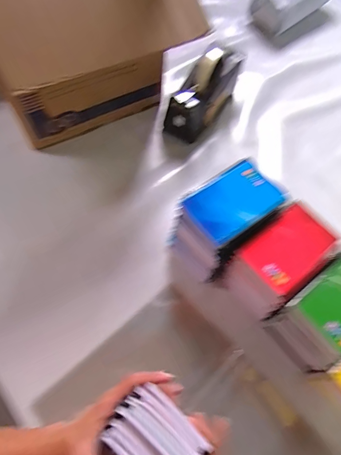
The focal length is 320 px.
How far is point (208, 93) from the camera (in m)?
0.61
